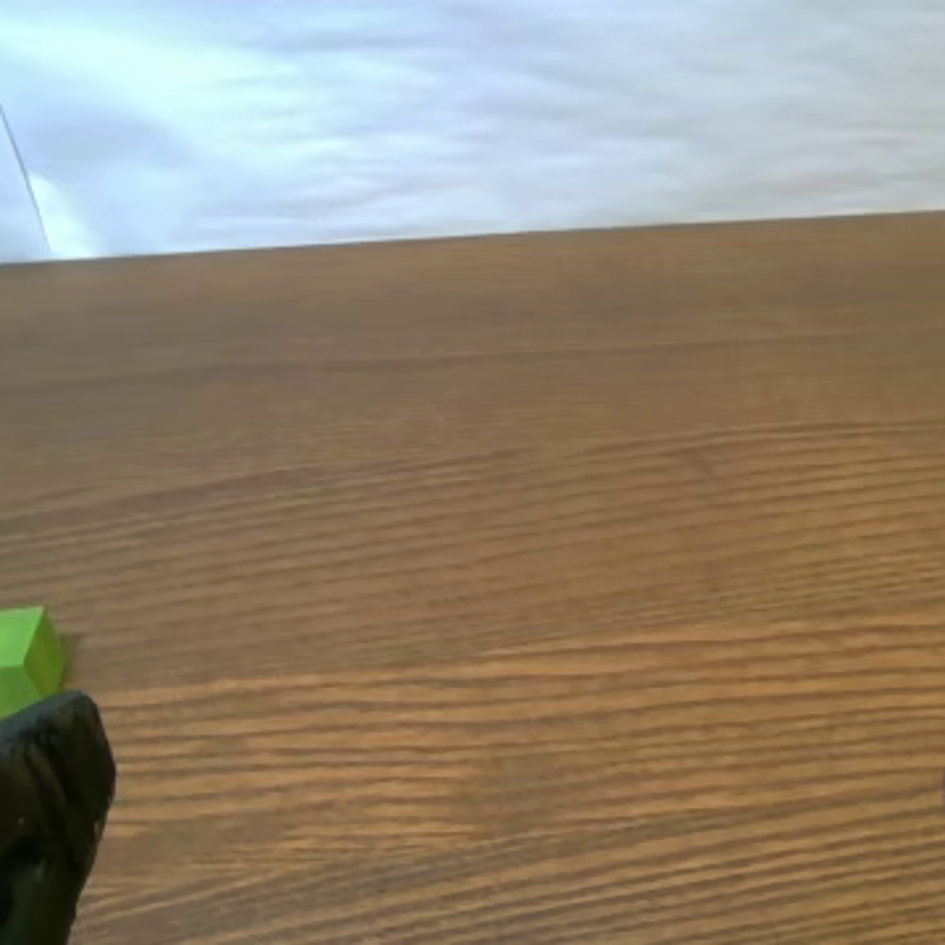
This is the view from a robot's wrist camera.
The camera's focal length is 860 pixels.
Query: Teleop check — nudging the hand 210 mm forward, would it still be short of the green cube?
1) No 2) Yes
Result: 1
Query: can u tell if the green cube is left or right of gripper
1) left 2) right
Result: 1
